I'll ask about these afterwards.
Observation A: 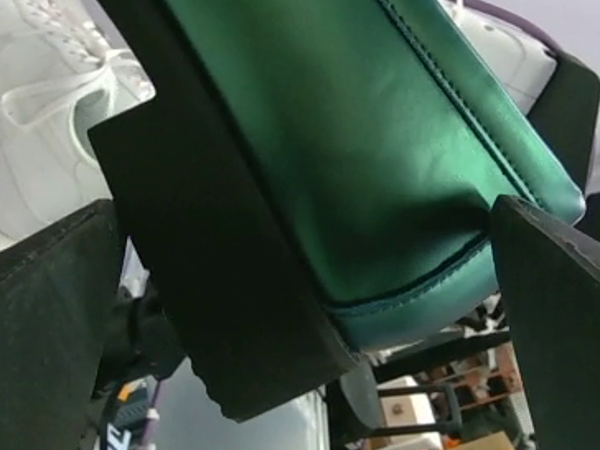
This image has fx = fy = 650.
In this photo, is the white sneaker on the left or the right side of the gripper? left
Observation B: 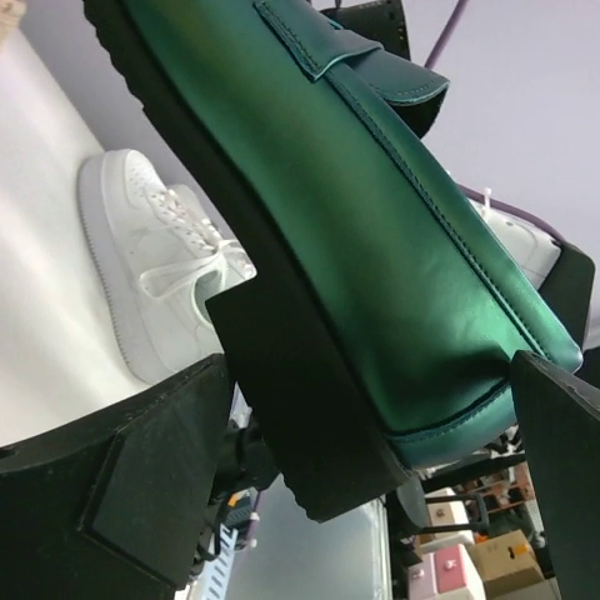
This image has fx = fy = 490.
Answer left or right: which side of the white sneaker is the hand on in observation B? right
